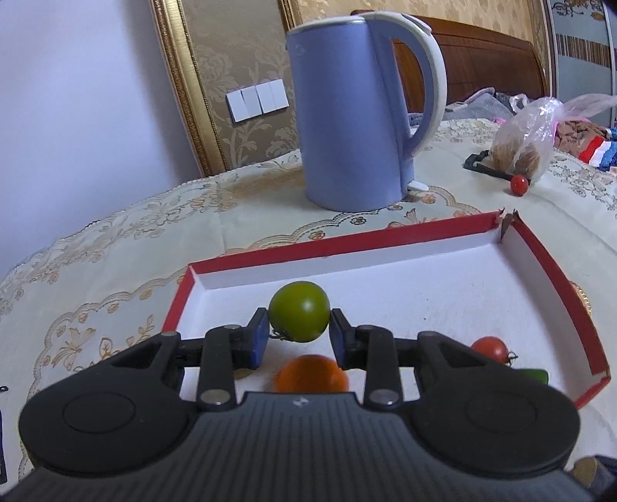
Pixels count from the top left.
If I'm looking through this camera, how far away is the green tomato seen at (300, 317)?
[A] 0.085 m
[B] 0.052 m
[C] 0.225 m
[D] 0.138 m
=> D
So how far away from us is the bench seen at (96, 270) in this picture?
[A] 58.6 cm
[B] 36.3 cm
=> B
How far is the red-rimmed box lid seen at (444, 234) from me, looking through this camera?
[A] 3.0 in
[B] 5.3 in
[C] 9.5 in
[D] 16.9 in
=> C
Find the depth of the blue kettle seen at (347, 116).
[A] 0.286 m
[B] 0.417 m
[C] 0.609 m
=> A
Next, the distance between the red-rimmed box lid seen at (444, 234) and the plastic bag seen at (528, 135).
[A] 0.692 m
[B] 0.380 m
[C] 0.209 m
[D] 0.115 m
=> C
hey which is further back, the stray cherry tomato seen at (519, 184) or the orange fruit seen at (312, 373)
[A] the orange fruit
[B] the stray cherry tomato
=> B
